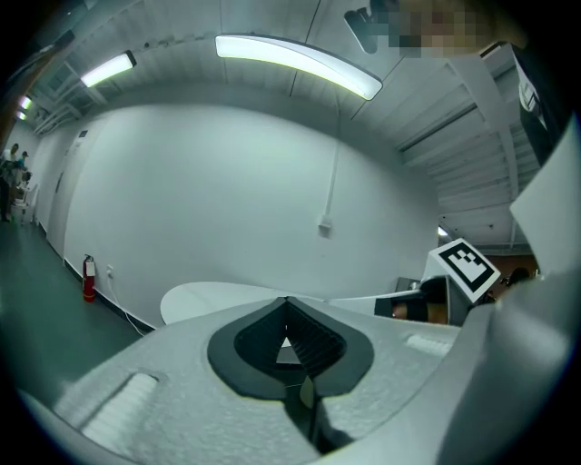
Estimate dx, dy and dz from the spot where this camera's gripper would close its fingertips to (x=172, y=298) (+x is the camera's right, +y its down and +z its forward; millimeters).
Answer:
(-483, 218, 306)

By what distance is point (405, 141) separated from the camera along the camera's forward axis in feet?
3.940

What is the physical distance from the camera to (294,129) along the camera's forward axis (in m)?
1.061

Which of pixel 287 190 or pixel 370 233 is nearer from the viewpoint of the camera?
pixel 287 190

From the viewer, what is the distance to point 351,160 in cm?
116.4

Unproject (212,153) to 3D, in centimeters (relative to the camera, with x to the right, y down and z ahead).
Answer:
(-60.4, -61.4, 90.5)

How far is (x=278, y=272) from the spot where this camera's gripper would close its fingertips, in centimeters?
87.9

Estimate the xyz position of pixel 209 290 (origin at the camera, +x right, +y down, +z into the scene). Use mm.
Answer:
(-417, 306, 615)

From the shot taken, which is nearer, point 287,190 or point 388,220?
point 287,190

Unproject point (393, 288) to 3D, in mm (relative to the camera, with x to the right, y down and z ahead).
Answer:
(1105, 613, 1193)

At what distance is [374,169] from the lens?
48.21 inches

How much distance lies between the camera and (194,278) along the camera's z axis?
0.821 metres

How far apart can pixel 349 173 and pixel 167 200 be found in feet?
5.001

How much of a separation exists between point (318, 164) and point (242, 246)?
35.06 inches

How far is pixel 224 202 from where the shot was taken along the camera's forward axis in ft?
2.970

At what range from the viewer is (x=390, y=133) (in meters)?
1.191

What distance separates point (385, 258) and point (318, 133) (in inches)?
54.02

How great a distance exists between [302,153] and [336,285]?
1.138 meters

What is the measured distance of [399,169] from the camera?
1334 millimetres

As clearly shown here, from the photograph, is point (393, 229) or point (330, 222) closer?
point (330, 222)

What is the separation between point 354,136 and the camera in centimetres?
120.3

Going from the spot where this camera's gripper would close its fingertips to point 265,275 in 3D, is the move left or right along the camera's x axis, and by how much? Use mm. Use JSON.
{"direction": "left", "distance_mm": 180}

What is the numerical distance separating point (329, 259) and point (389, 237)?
0.743 meters

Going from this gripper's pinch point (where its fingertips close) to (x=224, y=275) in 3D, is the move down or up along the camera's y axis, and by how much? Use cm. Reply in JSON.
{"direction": "down", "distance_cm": 25.5}

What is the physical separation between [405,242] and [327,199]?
1.084 m
